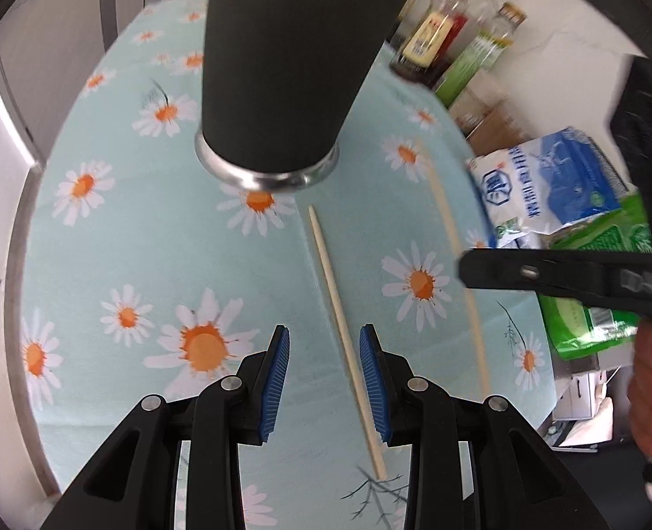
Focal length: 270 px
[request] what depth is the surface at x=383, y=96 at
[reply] I'd estimate 28 cm.
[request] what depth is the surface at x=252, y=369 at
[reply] I'd estimate 9 cm.
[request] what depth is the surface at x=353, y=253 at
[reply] I'd estimate 19 cm.
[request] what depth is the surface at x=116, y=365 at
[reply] I'd estimate 12 cm.
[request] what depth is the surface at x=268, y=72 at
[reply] I'd estimate 11 cm.
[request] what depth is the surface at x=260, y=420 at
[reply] I'd estimate 7 cm.
